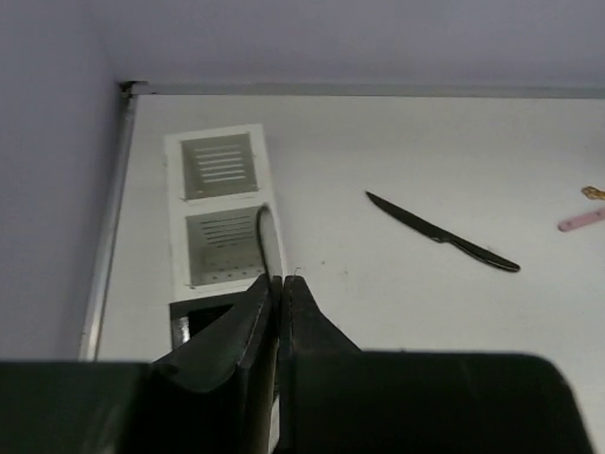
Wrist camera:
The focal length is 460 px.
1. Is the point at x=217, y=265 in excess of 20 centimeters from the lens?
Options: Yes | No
Yes
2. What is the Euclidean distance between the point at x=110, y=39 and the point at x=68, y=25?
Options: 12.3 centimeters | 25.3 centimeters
12.3 centimeters
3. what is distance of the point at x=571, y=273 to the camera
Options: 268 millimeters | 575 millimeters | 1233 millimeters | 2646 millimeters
575 millimeters
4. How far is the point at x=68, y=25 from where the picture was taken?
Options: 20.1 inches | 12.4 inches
20.1 inches
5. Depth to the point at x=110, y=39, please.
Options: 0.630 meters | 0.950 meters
0.630 meters
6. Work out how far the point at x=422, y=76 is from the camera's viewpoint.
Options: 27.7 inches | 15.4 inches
27.7 inches
